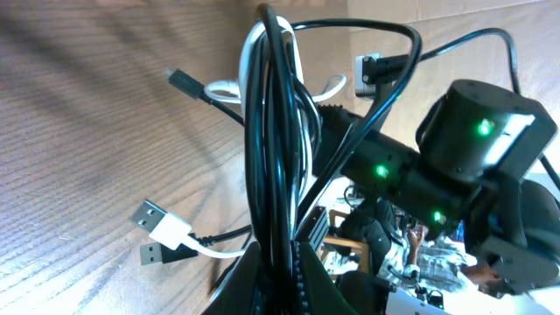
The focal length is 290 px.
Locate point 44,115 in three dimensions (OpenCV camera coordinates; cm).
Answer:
(-14.9, -2.6, 17.6)

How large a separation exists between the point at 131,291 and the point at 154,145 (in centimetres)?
12.5

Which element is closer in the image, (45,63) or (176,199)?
(45,63)

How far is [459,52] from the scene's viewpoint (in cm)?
69.2

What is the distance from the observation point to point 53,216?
0.603 ft

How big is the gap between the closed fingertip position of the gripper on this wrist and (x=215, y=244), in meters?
0.252

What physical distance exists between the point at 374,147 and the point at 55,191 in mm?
242

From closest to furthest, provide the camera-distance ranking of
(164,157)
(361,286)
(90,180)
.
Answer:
(90,180) → (164,157) → (361,286)

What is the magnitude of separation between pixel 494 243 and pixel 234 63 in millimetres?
309

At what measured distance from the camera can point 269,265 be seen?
0.268 ft

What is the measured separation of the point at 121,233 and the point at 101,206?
0.029 meters

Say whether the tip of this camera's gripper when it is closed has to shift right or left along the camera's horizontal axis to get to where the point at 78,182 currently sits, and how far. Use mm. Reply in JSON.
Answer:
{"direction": "left", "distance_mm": 141}

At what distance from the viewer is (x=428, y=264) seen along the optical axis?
77.86 inches

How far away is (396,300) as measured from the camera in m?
0.366

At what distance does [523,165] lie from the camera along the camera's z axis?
197mm

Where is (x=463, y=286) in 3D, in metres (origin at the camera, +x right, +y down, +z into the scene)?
(1.164, 0.826, 1.805)

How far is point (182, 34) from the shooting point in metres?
0.270

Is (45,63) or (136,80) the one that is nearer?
(45,63)

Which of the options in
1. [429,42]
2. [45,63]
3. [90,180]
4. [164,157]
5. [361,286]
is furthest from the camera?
[429,42]

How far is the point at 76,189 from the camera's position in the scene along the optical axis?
0.195 m

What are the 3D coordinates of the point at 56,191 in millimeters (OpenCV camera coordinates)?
(-148, 22, 184)

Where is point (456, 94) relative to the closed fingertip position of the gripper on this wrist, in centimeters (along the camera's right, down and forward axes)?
(11.8, -7.6, 9.5)

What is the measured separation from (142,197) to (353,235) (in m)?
1.925

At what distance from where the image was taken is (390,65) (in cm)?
26.0

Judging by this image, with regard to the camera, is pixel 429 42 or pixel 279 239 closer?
pixel 279 239

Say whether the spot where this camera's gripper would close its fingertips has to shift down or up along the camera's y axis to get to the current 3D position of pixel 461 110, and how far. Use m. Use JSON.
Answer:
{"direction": "up", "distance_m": 0.065}

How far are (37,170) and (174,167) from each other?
10.8cm
